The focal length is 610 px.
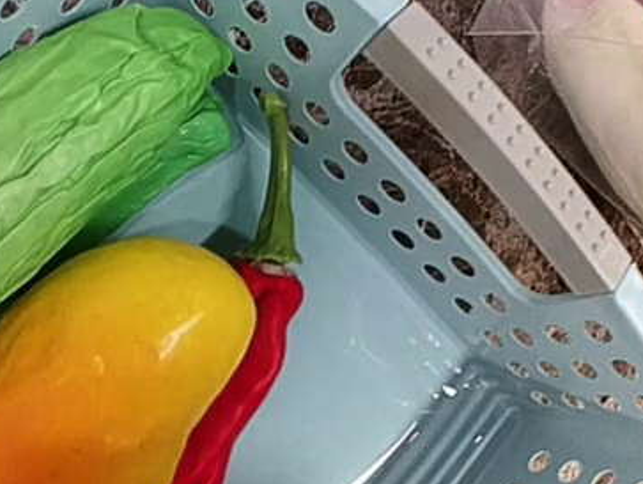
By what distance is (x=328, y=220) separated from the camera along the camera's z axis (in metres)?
0.198

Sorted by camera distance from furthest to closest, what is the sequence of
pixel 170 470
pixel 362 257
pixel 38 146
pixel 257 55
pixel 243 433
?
1. pixel 362 257
2. pixel 243 433
3. pixel 257 55
4. pixel 170 470
5. pixel 38 146

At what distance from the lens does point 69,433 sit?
117 millimetres

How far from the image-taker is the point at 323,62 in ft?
0.468

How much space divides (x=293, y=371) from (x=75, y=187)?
3.79 inches

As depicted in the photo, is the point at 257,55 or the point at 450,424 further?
the point at 450,424

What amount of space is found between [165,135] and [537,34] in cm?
15.3

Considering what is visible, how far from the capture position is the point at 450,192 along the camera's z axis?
0.219 meters

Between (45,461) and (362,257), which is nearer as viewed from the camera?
(45,461)

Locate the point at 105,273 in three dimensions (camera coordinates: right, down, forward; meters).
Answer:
(-0.048, 0.007, 0.129)

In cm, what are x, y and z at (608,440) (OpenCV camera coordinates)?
(8.9, 5.9, 16.6)

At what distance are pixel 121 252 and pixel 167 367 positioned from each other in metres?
0.029

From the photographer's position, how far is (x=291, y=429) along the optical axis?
18.4cm

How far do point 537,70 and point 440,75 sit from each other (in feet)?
0.465

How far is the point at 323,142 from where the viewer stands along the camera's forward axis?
17.0 cm

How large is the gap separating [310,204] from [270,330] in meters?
0.049

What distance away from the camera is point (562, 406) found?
0.184m

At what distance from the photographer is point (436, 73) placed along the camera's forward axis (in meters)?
0.122

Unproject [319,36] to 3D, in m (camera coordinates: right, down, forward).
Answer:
(0.000, -0.047, 0.136)

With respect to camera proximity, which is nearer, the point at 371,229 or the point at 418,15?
the point at 418,15

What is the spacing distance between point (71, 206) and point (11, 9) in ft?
0.147

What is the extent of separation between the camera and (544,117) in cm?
23.8

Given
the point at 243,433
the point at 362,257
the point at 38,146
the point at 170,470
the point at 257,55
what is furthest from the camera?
the point at 362,257
